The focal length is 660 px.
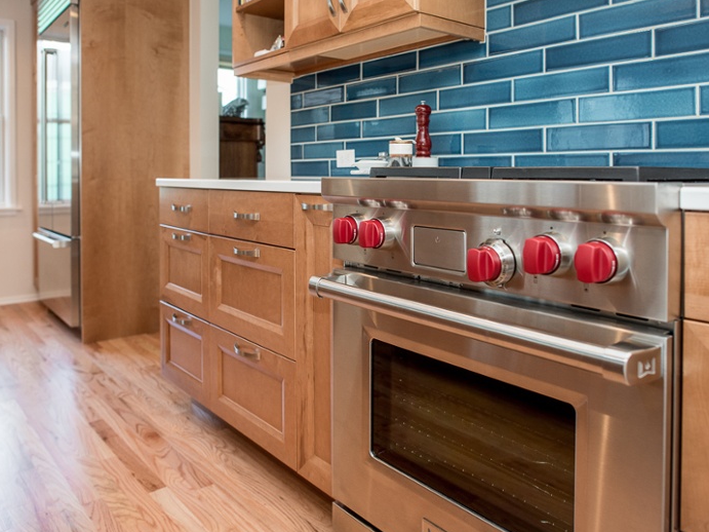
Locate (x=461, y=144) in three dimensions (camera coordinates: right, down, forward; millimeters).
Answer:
(312, -356, 1933)

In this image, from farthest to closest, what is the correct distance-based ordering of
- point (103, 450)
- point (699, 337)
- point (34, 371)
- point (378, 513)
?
point (34, 371) > point (103, 450) > point (378, 513) > point (699, 337)

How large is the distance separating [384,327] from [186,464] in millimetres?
1054

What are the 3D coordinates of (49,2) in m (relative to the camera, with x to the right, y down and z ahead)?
(-1.82, -1.57, 3.92)

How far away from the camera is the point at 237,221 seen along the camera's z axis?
6.54 feet

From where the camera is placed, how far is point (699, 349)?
875 mm

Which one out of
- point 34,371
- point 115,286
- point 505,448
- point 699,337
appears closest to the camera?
point 699,337

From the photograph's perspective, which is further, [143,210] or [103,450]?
[143,210]

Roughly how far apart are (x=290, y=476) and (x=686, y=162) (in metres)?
1.38

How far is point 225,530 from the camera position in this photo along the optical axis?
5.58 ft

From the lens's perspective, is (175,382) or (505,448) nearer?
(505,448)

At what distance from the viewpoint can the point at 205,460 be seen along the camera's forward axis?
6.93 ft

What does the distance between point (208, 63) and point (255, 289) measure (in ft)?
7.28

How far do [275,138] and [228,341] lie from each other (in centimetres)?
105

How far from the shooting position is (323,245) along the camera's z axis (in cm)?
165

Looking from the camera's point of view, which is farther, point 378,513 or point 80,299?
point 80,299

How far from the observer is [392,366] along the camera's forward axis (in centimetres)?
139

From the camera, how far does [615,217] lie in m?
0.92

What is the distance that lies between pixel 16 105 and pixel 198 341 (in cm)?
313

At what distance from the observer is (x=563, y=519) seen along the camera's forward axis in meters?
1.06

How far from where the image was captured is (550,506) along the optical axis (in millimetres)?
1079

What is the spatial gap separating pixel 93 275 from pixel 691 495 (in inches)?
131

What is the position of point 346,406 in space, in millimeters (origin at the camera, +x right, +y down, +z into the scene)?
(-19, 320, 1505)
